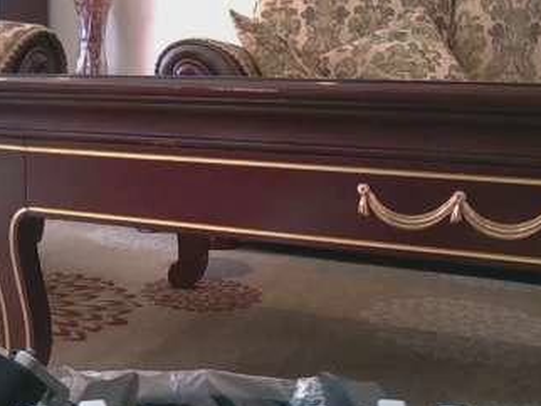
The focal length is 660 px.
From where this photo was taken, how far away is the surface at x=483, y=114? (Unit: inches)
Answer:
Around 30.2 inches.
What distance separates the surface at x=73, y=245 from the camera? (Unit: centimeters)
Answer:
Around 209.1 centimeters.
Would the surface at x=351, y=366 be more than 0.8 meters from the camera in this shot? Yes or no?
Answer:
Yes.
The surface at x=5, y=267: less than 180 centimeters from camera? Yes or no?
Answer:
Yes.
